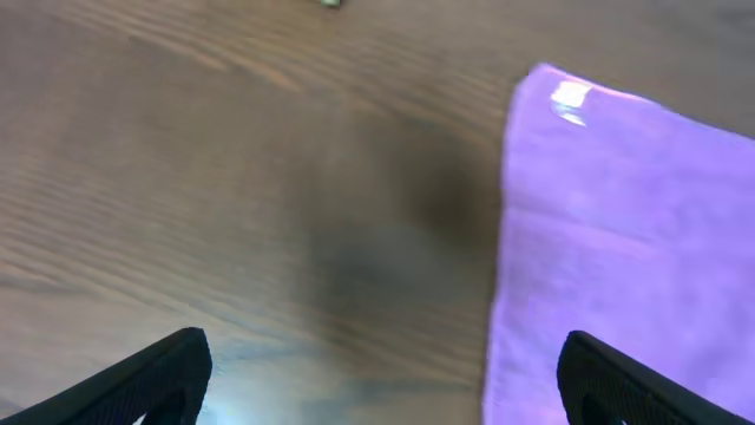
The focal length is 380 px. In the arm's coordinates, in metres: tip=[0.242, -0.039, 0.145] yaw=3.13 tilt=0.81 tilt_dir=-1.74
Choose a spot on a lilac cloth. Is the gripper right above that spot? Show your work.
Lilac cloth: pixel (628, 253)
Spot straight below the gripper: (336, 349)
Gap right in the picture ~ 0.218 m
Gap up in the picture ~ 0.072 m
Picture right, in the arm's axes = (cos(yaw), sin(yaw)) = (cos(3.13), sin(3.13)) = (-1.000, 0.012)
Picture up, in the arm's axes = (-sin(yaw), cos(yaw)) = (-0.012, -1.000)
Move = gap right * picture right + gap up * picture up = 0.218 * (-1.000, 0.012) + 0.072 * (-0.012, -1.000) = (-0.219, -0.069) m
New position = tip + move = (0.242, -0.039) + (-0.219, -0.069) = (0.023, -0.108) m
Length of the move = sqrt((-0.219)**2 + (-0.069)**2) = 0.230 m
Lined up (within 0.02 m)? 0.230 >= 0.02, so no
